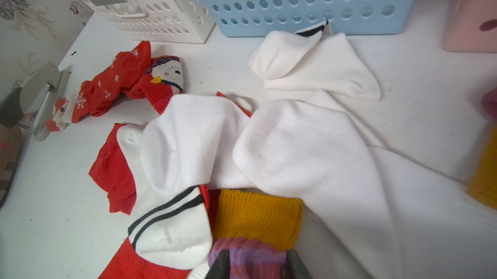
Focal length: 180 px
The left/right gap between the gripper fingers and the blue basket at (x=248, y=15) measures 0.3 inches left.
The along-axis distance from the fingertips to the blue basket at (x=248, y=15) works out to 6.6 inches.
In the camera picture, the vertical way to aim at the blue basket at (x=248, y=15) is up.
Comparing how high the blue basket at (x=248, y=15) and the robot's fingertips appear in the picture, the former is higher.
